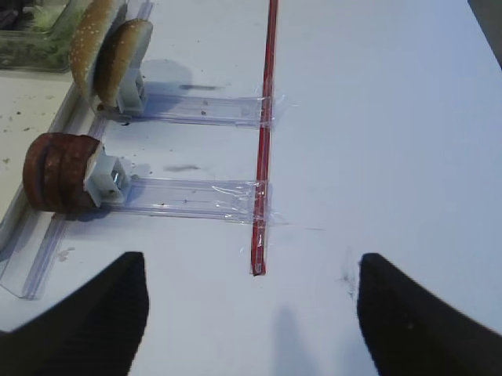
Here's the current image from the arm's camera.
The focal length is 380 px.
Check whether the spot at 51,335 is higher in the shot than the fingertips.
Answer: no
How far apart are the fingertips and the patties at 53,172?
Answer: 21.8 cm
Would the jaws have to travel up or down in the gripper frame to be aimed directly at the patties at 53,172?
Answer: down
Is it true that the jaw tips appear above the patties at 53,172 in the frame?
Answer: no
